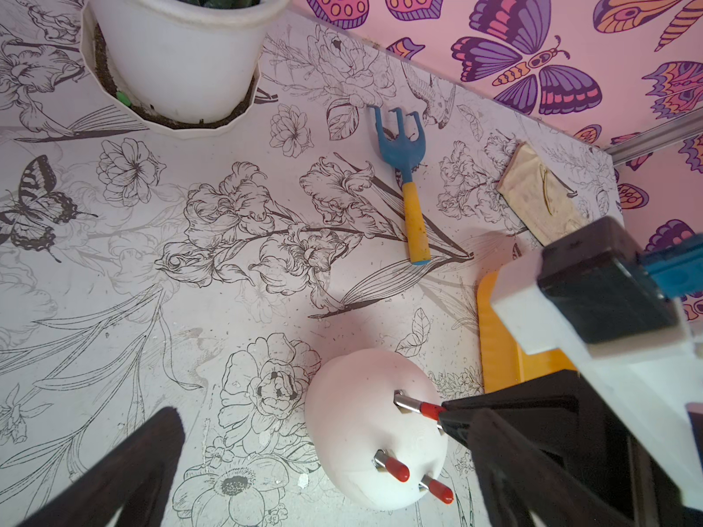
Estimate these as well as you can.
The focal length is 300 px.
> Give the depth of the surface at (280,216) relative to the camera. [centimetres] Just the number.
32.6
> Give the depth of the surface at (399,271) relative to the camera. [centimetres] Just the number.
38.9
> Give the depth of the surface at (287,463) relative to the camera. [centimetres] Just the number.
28.6
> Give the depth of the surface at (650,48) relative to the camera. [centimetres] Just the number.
50.4
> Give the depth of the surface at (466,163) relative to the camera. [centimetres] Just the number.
49.0
